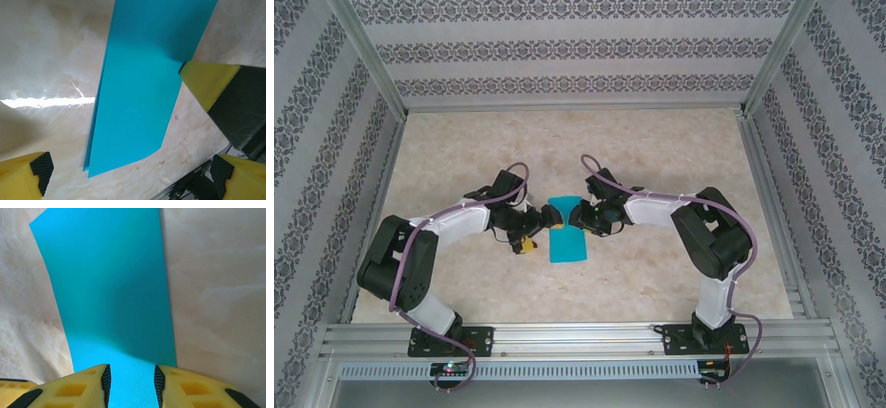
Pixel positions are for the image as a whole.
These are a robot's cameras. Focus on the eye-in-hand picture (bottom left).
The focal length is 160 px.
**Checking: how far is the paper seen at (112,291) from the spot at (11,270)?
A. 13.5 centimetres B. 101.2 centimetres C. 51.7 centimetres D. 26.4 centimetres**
A

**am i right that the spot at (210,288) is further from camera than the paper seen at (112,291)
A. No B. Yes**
A

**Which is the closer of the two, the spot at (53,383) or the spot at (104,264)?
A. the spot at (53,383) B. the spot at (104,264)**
A

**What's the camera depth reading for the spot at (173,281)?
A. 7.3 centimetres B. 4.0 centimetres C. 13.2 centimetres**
A

